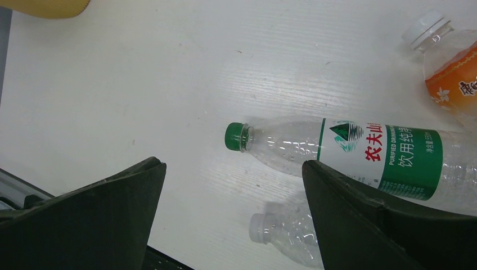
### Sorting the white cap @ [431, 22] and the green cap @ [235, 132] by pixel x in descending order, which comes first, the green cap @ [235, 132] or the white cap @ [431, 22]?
The white cap.

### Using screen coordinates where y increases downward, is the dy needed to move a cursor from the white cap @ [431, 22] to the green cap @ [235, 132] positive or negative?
Positive.

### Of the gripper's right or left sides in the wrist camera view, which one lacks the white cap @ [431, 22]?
Left.

